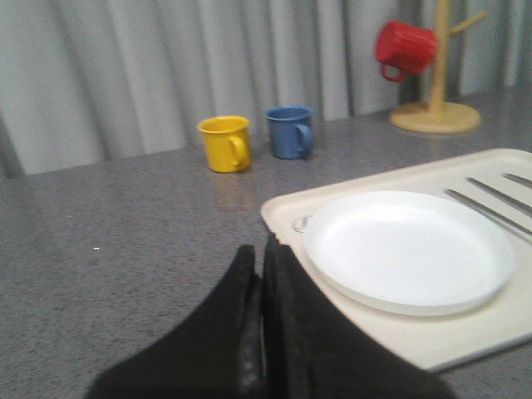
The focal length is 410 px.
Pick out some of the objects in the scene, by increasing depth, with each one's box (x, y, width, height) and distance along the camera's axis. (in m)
beige tray: [261, 149, 271, 222], 0.300 m
white plate: [303, 191, 213, 125], 0.397 m
yellow mug: [197, 116, 55, 57], 0.591 m
blue mug: [265, 105, 48, 54], 0.612 m
red mug: [376, 20, 61, 61], 0.651 m
wooden mug holder: [390, 0, 97, 134], 0.729 m

